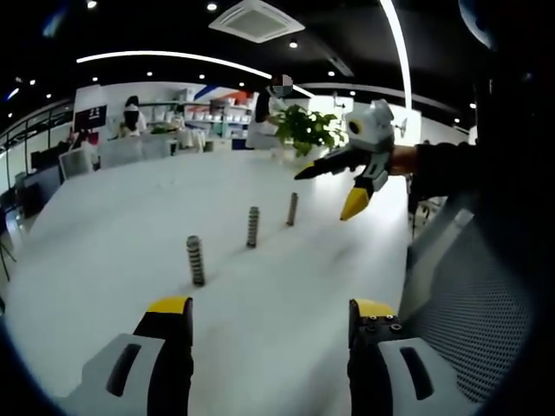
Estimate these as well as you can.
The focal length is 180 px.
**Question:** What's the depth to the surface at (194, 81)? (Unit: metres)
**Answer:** Roughly 3.337 metres

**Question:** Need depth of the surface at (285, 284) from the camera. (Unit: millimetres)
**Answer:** Roughly 199 millimetres

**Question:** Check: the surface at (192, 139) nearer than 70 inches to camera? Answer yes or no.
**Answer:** No

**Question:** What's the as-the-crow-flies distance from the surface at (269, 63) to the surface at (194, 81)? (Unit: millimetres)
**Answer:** Roughly 1885 millimetres

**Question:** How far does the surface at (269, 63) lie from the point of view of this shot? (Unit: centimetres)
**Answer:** Roughly 334.6 centimetres

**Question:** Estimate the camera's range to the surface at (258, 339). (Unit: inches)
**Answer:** Roughly 5.2 inches

